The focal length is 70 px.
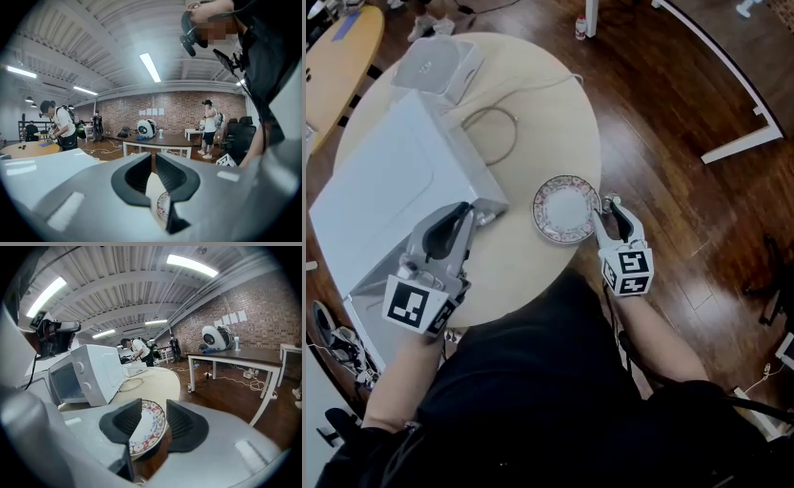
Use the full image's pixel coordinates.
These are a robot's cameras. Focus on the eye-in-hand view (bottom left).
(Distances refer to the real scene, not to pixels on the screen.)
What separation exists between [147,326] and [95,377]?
15.922ft

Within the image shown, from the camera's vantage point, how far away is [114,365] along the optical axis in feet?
1.222

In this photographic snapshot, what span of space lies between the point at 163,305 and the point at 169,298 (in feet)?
1.158

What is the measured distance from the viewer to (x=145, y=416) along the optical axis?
17.6 cm

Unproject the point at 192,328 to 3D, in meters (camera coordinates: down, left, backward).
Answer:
(-1.707, -1.816, -2.821)

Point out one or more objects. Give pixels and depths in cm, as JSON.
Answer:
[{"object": "plate", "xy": [145, 428], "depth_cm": 13.9}]

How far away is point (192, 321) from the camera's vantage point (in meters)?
2.677

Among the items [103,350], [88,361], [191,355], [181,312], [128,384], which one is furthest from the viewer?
[181,312]

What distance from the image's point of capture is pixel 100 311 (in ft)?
6.464

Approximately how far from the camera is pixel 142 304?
7.743 ft

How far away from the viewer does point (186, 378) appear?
179.2cm

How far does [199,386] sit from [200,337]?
2.336 metres

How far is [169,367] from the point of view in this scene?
309.6 cm

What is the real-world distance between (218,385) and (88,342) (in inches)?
219.77

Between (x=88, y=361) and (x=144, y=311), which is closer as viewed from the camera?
(x=88, y=361)

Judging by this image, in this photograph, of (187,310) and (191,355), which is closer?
(191,355)

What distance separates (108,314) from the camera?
7.190 feet

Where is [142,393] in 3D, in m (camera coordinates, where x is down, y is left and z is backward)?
(0.124, 0.048, -0.306)
